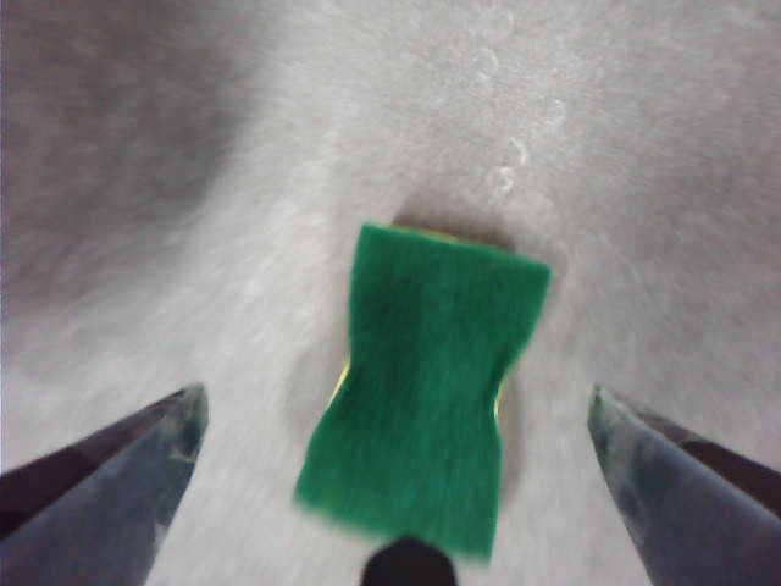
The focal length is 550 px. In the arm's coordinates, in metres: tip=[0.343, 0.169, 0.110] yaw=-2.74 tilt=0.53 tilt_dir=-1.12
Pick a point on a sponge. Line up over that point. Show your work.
Sponge: at (427, 391)
Spot straight below the gripper: (406, 409)
Gap right in the image: about 0.007 m
Gap up in the image: about 0.006 m
Image right, in the arm's axes = (cos(yaw), sin(yaw)) = (cos(-2.74), sin(-2.74)) = (-0.920, -0.391)
Image up, in the arm's axes = (-sin(yaw), cos(yaw)) = (0.391, -0.920)
Move = gap right * image right + gap up * image up = 0.007 * (-0.920, -0.391) + 0.006 * (0.391, -0.920) = (-0.004, -0.008) m
Target = tip + move = (0.343, 0.169) + (-0.004, -0.008) = (0.339, 0.161) m
Distance to move = sqrt((-0.004)^2 + (-0.008)^2) = 0.009 m
Lined up before moving (within 0.02 m)? 0.009 < 0.02, so yes
